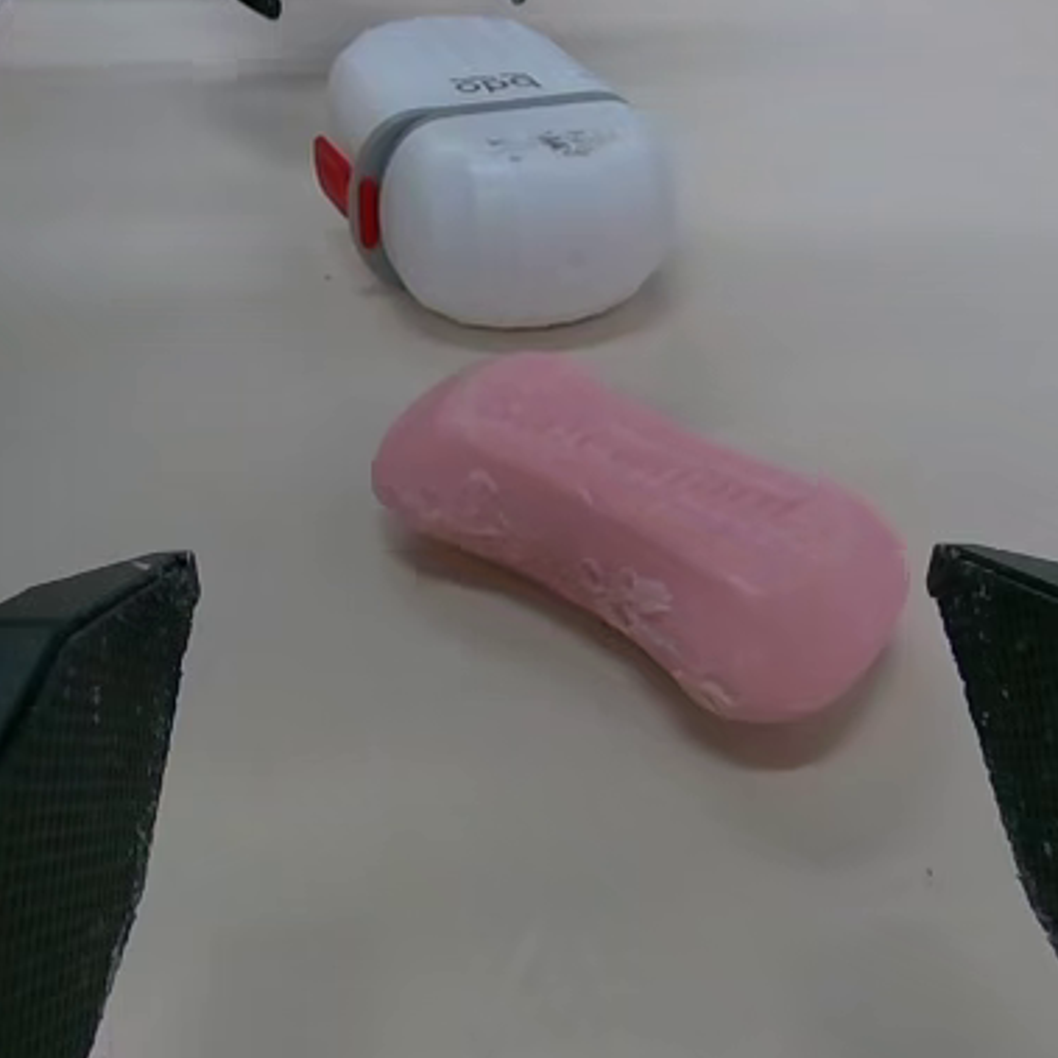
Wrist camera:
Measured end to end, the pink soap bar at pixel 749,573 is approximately 3.4 inches.
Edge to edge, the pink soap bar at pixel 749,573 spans 1.4 inches.
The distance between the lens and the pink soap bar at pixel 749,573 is 6.3 inches.
